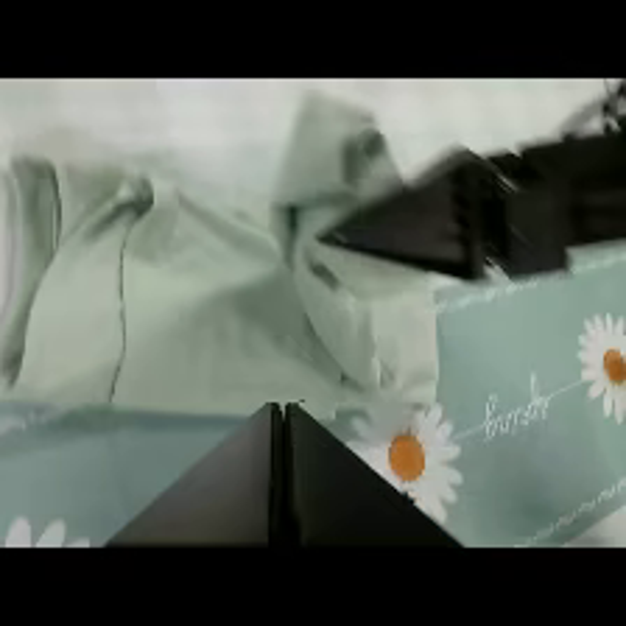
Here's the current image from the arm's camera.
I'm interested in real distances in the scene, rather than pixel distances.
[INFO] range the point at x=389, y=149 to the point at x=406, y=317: 15.8 cm
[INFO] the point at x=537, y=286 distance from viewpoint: 68.2 cm
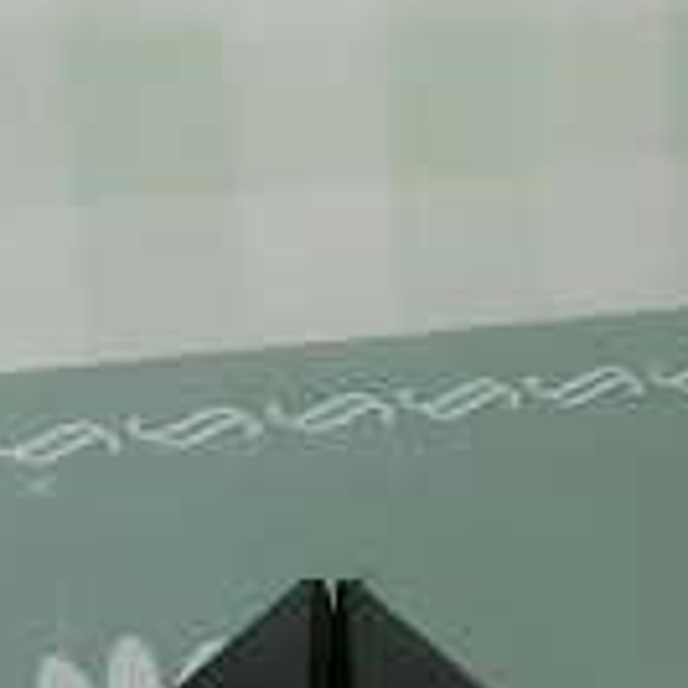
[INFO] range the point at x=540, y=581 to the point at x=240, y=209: 12.7 cm
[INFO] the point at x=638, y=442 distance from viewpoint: 33.5 cm
